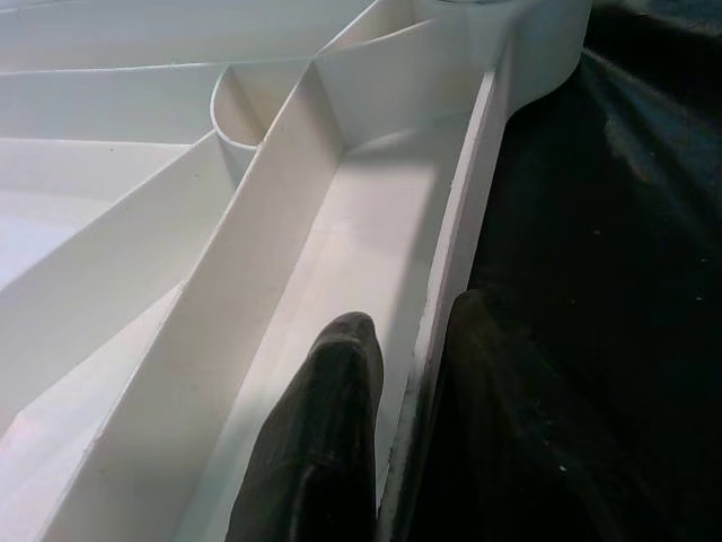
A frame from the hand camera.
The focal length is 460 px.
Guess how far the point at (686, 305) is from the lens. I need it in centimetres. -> about 10.9 cm
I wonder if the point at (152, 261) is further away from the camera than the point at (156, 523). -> yep
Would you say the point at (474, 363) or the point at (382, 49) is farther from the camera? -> the point at (382, 49)
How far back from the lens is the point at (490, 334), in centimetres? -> about 7.5 cm
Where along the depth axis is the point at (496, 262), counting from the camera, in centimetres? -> about 12.9 cm
